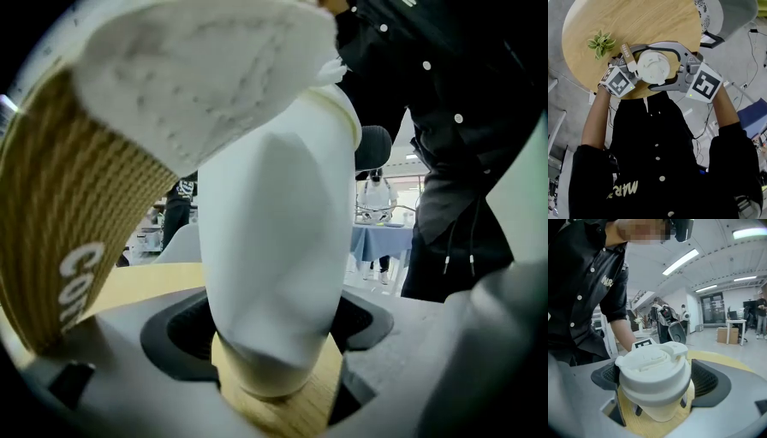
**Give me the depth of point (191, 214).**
2.21 m

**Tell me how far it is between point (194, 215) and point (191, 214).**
0.07 m

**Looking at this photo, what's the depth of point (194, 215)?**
2.24 m

